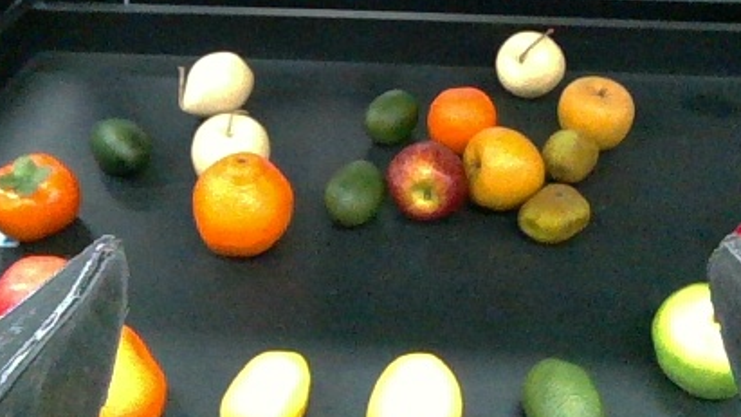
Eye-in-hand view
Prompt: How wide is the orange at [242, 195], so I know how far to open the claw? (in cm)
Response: 9.3 cm

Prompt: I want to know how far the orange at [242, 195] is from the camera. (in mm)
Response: 662 mm

